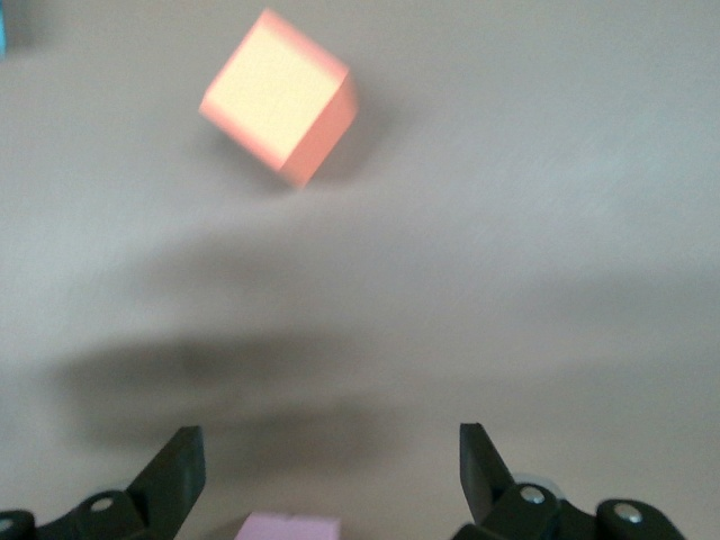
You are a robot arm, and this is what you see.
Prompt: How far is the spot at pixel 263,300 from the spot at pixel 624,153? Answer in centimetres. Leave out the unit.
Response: 26.5

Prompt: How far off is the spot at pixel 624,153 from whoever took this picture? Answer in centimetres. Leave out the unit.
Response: 29.1

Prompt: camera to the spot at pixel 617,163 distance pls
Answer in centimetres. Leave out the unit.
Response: 29.1

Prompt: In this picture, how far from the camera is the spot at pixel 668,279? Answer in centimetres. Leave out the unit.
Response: 28.9

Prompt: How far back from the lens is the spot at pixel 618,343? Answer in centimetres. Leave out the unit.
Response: 29.1

